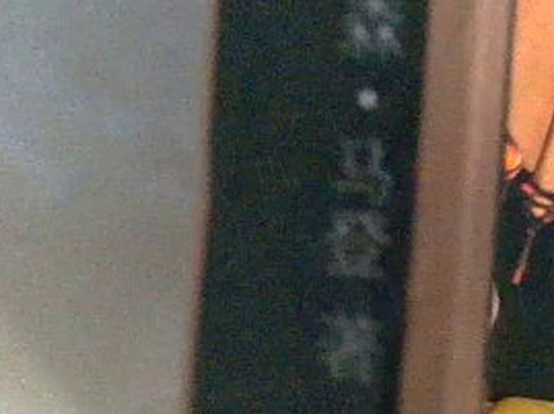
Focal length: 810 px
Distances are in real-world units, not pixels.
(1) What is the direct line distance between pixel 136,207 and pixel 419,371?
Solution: 0.092 meters
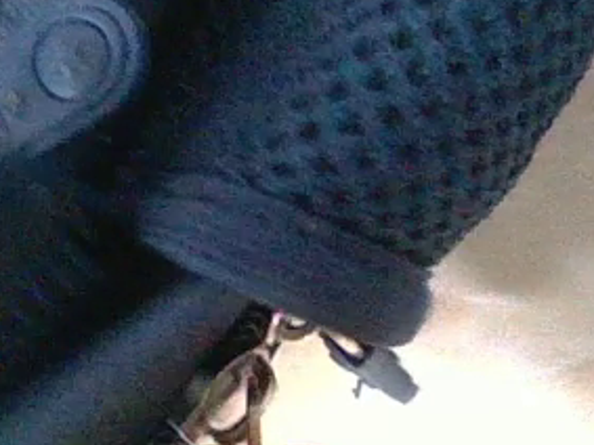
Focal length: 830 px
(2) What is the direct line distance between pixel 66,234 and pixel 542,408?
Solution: 0.088 meters
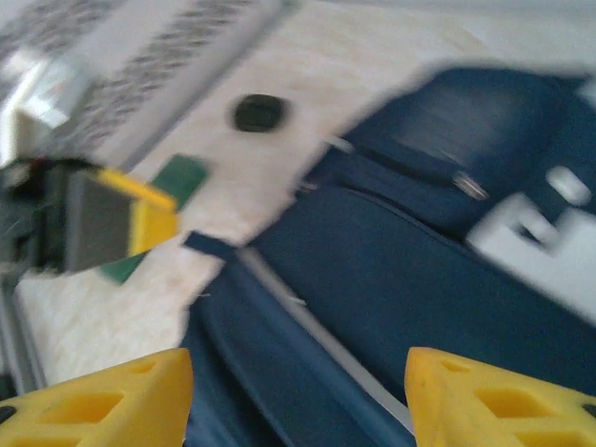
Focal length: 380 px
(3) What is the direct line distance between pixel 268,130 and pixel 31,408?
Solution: 0.488 meters
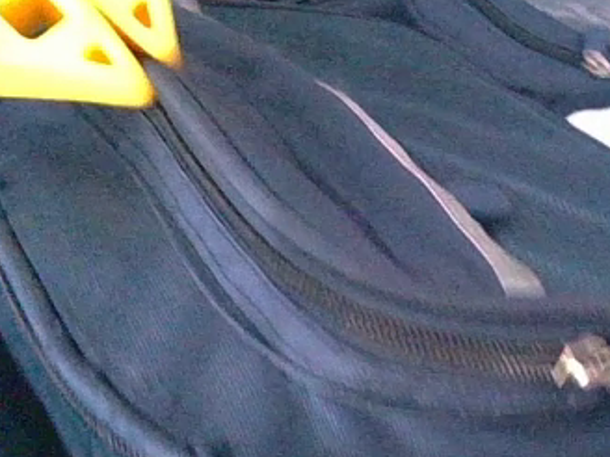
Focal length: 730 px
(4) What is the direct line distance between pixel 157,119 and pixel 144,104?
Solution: 0.004 meters
